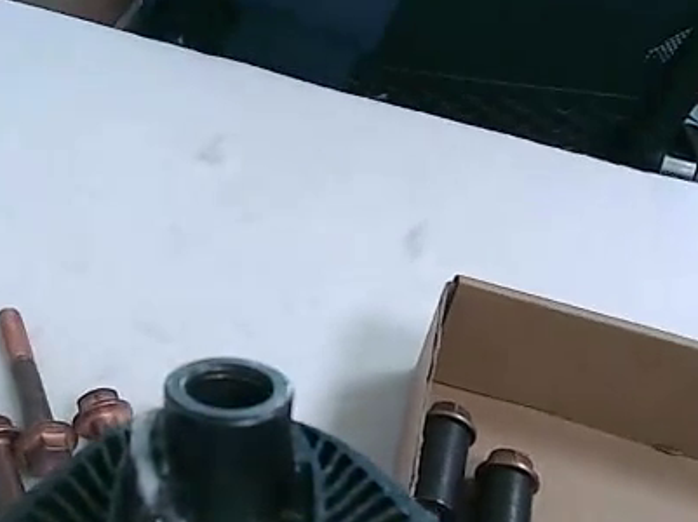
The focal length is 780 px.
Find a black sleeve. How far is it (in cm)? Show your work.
Location: (227, 500)
Edge pixels: (138, 482), (297, 491)
Span in the image = sqrt((297 - 138)^2 + (491 - 482)^2) = 159 px
Real span ≈ 2.4 cm
Depth = focal length * real span / span in the image = 780 * 2.4 / 159 = 11.8 cm
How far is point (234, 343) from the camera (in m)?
0.324
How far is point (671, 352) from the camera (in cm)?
26.7
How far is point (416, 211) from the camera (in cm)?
41.6
